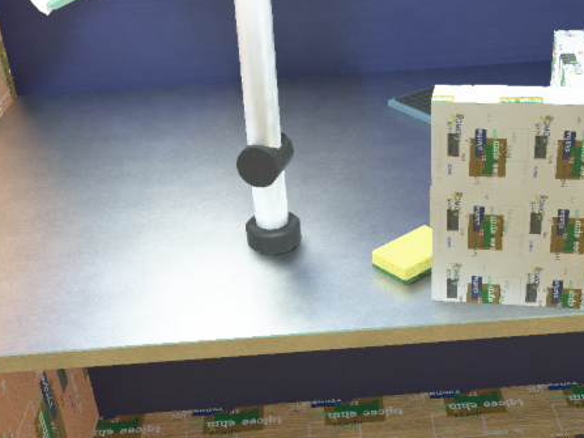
- Tell me if the spot at x=383, y=369 is farther away than the sponge @ x=405, y=256.
- Yes
- please estimate depth for the box @ x=514, y=192
- ~3.5 ft
- Please compute the straight-line distance between the sponge @ x=405, y=256 and the box @ x=514, y=192.
- ~0.7 ft
- Of the spot at x=442, y=191 and the spot at x=289, y=191, which sits deeper in the scene?
- The spot at x=289, y=191
- If I'm looking through this camera, how far away is the spot at x=572, y=110?
- ~3.3 ft
